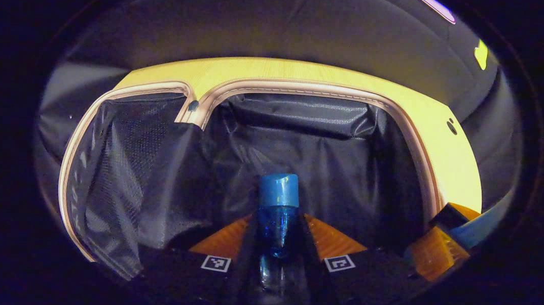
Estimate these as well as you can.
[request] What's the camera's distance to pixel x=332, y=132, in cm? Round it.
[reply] 18 centimeters
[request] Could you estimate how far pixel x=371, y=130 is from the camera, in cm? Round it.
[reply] 18 centimeters
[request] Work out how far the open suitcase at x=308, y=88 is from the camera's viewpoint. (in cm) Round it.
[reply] 15 centimeters
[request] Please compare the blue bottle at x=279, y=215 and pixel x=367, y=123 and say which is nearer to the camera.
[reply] the blue bottle at x=279, y=215
